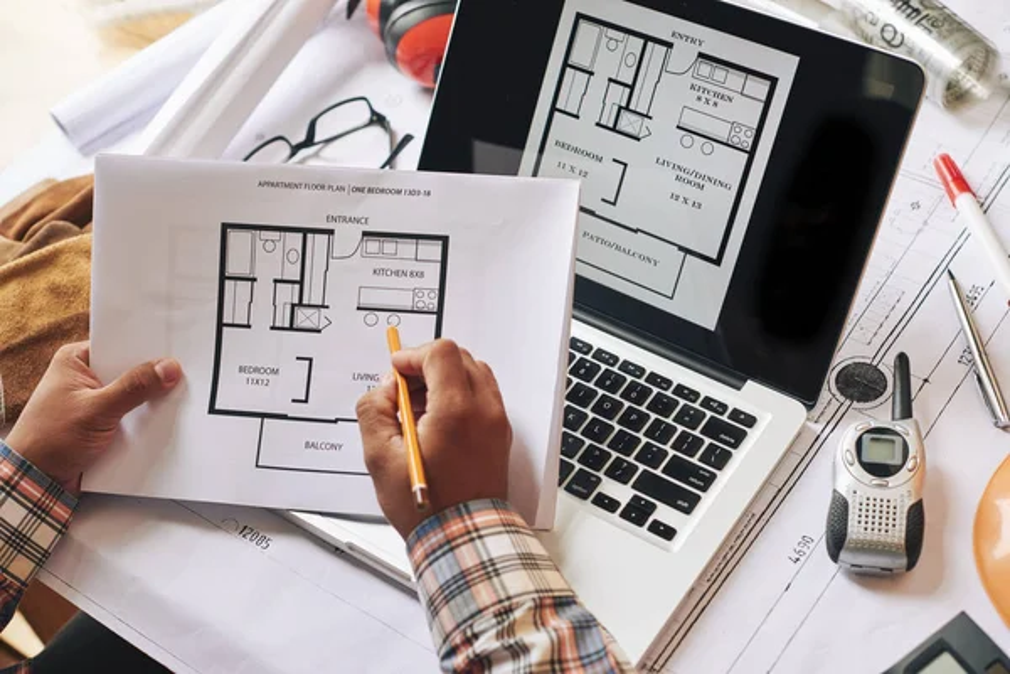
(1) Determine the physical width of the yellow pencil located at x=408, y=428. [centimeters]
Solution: 0.7 cm
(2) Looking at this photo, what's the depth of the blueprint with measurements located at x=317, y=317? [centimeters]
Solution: 98.3 cm
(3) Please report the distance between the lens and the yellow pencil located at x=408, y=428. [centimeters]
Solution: 90.0 cm
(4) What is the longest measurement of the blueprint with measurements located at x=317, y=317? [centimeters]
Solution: 29.0 cm
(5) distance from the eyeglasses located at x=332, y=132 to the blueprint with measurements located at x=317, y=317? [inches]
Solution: 11.1 in
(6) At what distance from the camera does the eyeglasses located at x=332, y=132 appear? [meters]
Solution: 1.226 m
